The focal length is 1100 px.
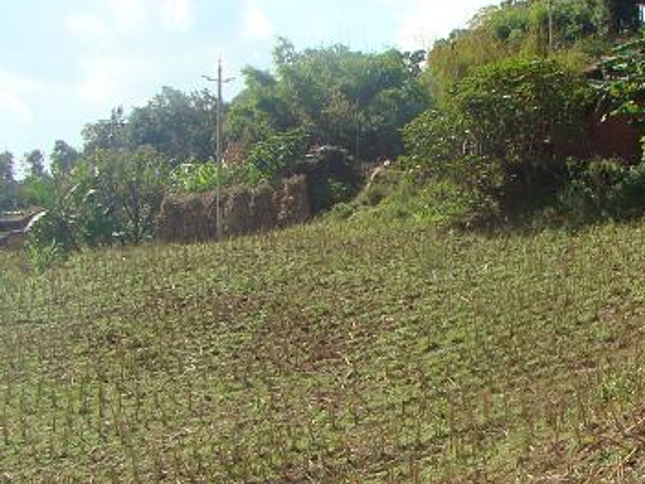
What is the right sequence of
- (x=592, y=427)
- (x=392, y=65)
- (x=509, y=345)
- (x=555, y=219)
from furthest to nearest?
(x=392, y=65) → (x=555, y=219) → (x=509, y=345) → (x=592, y=427)

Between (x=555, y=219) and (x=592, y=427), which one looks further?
(x=555, y=219)

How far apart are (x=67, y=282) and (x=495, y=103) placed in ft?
29.8

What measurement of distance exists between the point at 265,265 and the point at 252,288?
1786mm

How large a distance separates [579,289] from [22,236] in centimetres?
2824

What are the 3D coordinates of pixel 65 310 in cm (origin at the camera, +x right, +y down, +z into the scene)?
(-440, 120, 1973)

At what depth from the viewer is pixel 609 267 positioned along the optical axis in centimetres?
1594

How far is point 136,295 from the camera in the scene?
20062 mm

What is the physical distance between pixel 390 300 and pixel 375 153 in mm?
16724

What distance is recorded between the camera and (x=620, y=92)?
1994 centimetres

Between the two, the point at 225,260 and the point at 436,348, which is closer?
the point at 436,348

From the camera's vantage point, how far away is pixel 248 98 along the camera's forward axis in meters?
40.5

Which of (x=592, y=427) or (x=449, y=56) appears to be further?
(x=449, y=56)

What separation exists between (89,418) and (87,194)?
71.0 feet

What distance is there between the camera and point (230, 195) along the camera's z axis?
31.2 metres

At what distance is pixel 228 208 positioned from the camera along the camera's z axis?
31.0m

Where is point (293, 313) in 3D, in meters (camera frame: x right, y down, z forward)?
(-0.45, 1.12, 17.28)

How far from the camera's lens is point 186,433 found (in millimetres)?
12923

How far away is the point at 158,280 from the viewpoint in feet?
69.5

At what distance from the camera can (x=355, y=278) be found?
18910mm

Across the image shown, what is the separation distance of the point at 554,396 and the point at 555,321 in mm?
2768

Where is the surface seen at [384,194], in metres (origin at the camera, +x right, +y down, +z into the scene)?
(1.60, -1.21, 28.00)

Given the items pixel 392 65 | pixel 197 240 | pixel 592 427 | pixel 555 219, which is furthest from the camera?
pixel 392 65
